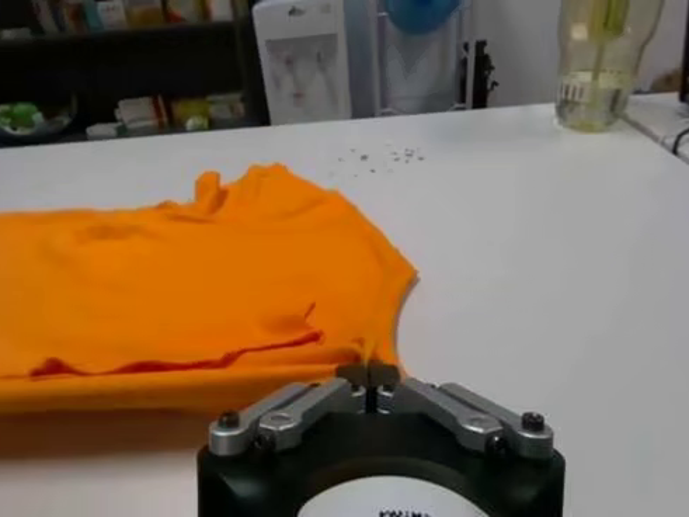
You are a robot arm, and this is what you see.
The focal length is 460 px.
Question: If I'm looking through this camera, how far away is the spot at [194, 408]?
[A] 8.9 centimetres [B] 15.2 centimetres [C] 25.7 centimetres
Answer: C

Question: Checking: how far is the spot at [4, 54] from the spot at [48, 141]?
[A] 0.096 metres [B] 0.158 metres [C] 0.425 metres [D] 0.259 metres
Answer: C

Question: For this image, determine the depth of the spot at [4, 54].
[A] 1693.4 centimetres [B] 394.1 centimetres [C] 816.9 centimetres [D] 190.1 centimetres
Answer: D

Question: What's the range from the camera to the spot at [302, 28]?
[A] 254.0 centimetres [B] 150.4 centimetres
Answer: B

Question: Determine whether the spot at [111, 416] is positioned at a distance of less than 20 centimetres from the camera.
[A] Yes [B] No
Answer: B

